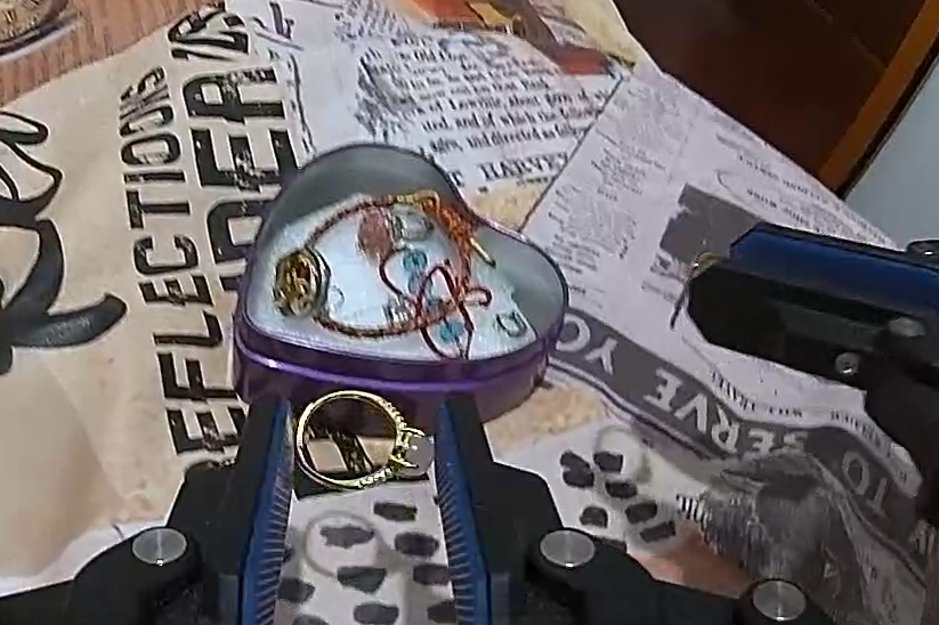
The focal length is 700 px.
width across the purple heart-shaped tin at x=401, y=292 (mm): 95
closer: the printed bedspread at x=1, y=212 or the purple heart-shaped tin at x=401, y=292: purple heart-shaped tin
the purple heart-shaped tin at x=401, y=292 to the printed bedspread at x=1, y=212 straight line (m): 0.165
